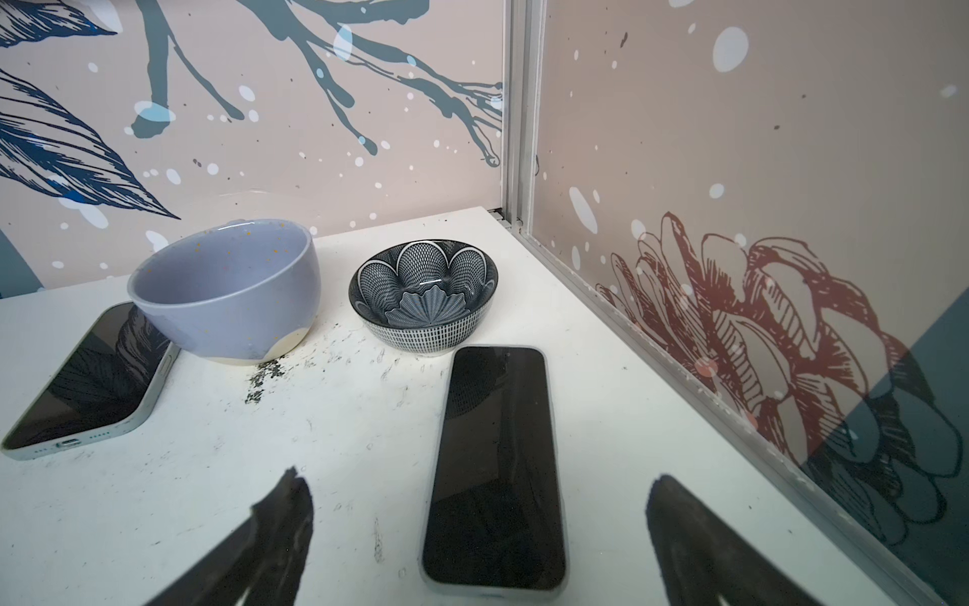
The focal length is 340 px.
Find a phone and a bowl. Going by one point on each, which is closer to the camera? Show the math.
Phone: pixel (492, 550), depth ≈ 16.8 cm
Bowl: pixel (254, 291), depth ≈ 22.4 cm
Compare the depths: 16.8 < 22.4
Answer: phone
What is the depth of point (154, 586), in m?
0.17
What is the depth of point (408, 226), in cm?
46.6
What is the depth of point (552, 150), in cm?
43.5
